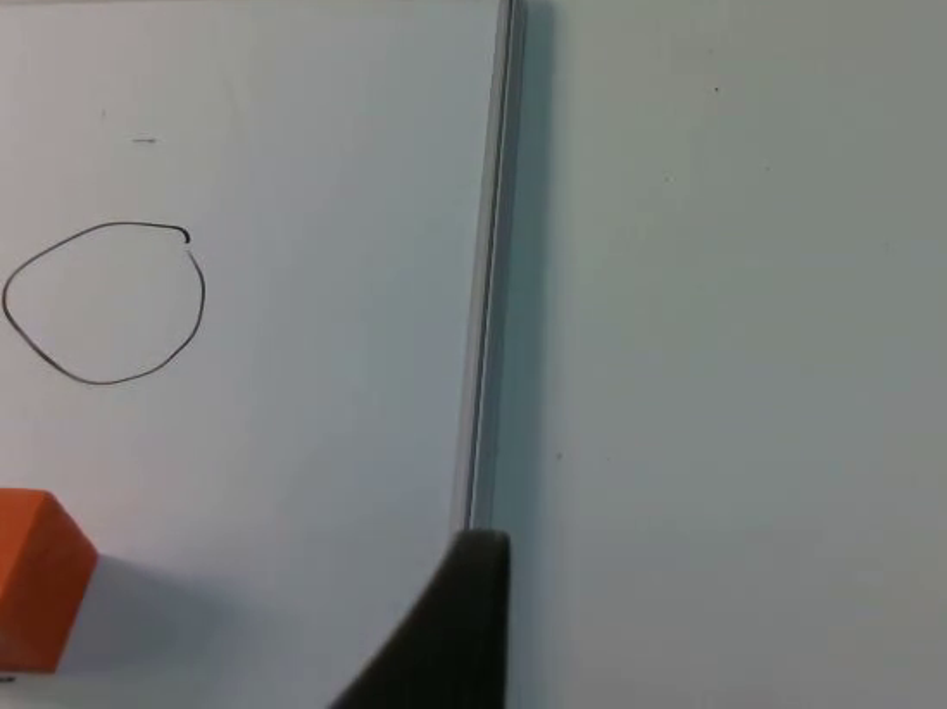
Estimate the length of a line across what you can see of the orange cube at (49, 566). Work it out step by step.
Physical size ≈ 6.7 cm
Opposite edges: (49, 494), (49, 671)
Apparent size = 671 − 494 = 177 px
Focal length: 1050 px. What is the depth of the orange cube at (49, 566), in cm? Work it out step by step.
Distance = focal length × physical size / apparent size = 1050 × 6.7 / 177 = 39.7 cm
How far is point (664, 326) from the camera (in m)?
0.48
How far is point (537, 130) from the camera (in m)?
0.58
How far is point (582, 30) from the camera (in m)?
0.64
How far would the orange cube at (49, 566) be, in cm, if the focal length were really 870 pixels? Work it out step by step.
Distance = focal length × physical size / apparent size = 870 × 6.7 / 177 = 32.9 cm
